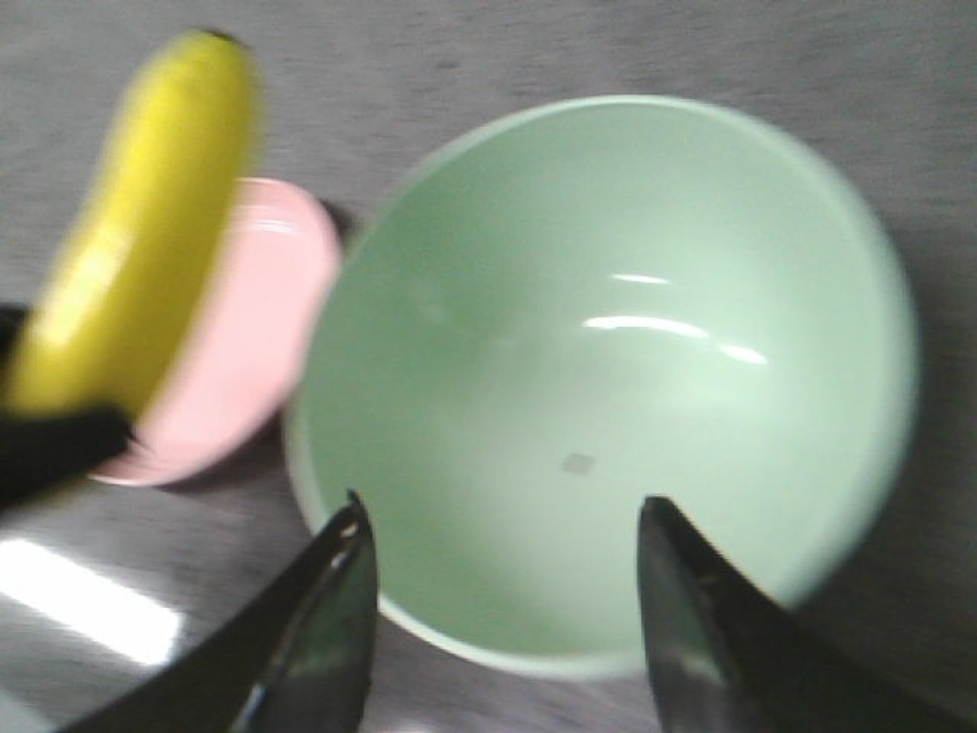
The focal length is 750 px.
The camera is 0.29 m above the table.
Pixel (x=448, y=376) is 0.04 m above the table.
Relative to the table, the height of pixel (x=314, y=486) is 0.09 m.
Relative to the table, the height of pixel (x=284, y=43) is 0.00 m.
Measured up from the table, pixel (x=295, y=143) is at 0.00 m.
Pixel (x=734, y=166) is 0.08 m above the table.
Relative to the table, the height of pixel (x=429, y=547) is 0.06 m.
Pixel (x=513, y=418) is 0.02 m above the table.
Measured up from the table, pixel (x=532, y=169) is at 0.08 m.
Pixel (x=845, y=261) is 0.08 m above the table.
